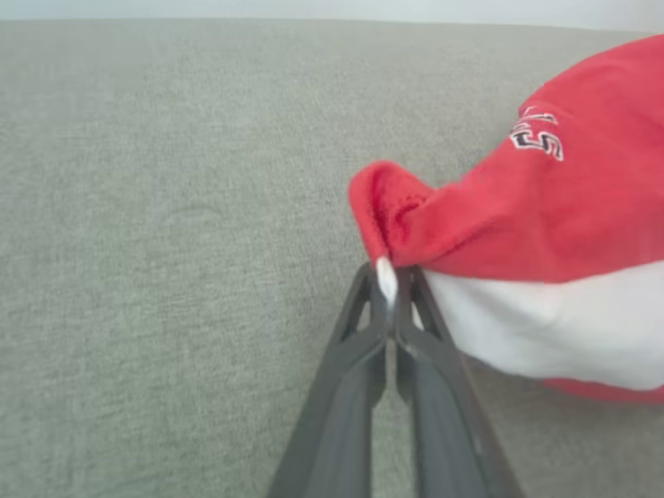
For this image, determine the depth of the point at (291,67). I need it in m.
Around 0.278 m.
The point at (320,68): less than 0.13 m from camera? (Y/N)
N.
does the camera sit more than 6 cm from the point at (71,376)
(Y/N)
Y.
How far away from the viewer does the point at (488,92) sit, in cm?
Around 28.4 cm.
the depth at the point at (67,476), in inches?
Around 4.7 in.
